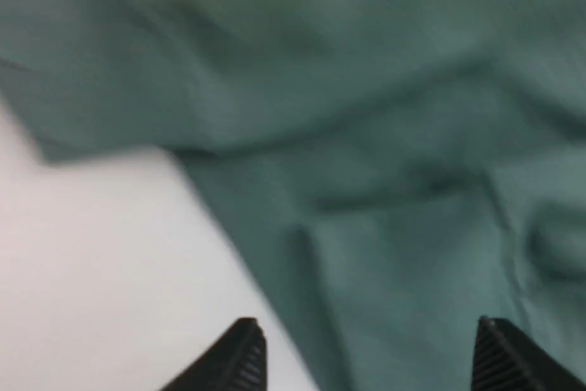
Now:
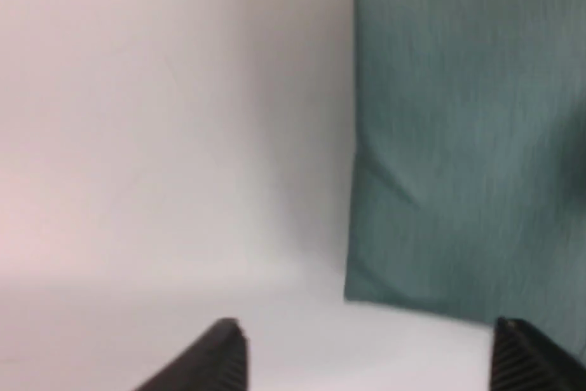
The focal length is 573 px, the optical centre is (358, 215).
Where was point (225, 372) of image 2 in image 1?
on the gripper
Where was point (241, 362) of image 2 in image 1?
on the gripper
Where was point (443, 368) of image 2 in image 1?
[122, 174]
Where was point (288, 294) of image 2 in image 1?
out of view
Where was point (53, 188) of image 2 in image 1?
out of view
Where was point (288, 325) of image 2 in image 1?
[10, 176]
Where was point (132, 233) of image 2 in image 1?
out of view
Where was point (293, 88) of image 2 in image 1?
out of view
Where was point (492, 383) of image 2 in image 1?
on the gripper
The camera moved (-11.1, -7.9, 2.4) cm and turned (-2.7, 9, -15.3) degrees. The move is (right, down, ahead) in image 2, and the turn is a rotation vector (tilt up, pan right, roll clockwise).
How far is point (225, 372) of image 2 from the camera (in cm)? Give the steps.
Same point in image 1: it moves with the camera, so can't triangulate
Estimated depth ≈ 10.0 cm
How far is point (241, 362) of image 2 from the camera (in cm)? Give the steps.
Same point in image 1: it moves with the camera, so can't triangulate
Estimated depth ≈ 11.0 cm
